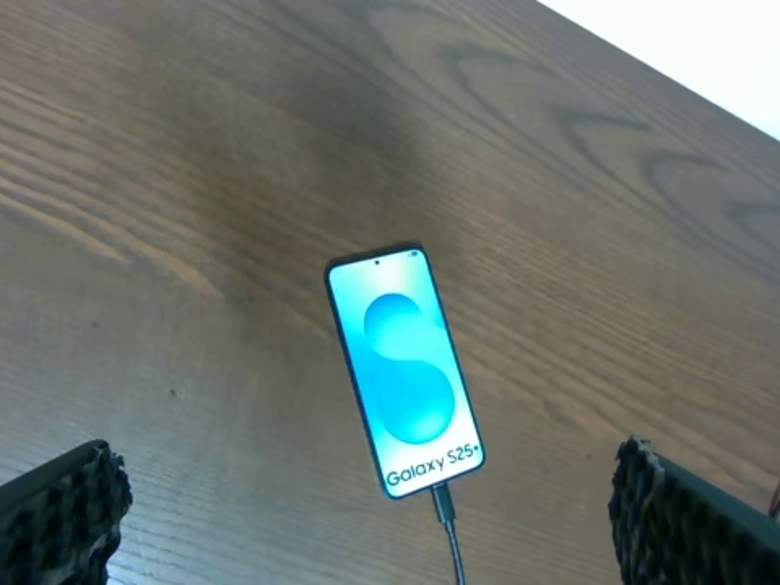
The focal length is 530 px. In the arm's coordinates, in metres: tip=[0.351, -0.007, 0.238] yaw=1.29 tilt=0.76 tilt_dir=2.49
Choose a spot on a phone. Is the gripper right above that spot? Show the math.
Phone: at (390, 319)
Where the gripper would land: (242, 438)
Error right in the image ≈ 0.093 m
Error up in the image ≈ 0.079 m
Image right, in the arm's axes = (cos(yaw), sin(yaw)) = (cos(1.29), sin(1.29)) = (0.277, 0.961)
Image up, in the arm's axes = (-sin(yaw), cos(yaw)) = (-0.961, 0.277)
Move = error right * image right + error up * image up = 0.093 * (0.277, 0.961) + 0.079 * (-0.961, 0.277) = (-0.050, 0.111) m
Target = tip + move = (0.351, -0.007) + (-0.050, 0.111) = (0.301, 0.104) m
Distance to move = sqrt((-0.050)^2 + 0.111^2) = 0.122 m
Lined up (within 0.02 m)? 0.122 >= 0.02, so no
